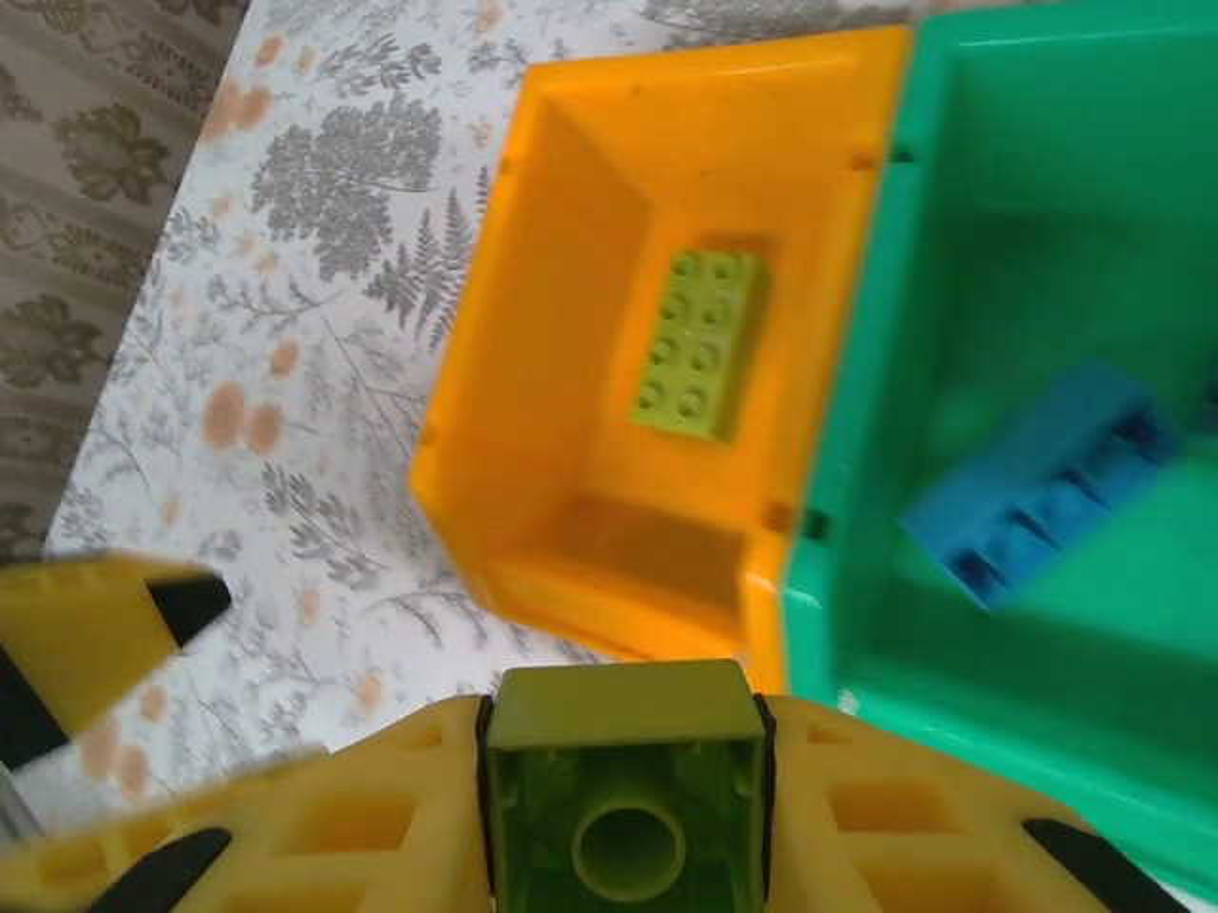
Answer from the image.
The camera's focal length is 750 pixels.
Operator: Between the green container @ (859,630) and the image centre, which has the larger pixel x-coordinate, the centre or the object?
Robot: The object.
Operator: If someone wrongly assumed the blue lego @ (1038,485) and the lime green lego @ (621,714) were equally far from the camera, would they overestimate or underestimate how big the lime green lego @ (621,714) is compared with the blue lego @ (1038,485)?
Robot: Overestimate.
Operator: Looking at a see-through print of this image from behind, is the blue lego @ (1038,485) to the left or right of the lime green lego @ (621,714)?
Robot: Left.
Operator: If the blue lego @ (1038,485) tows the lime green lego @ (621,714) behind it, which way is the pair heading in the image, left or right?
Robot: Right.
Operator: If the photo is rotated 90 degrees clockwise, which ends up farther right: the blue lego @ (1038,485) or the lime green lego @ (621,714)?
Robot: The blue lego.
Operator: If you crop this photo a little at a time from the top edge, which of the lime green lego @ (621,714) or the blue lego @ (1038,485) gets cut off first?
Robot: The blue lego.
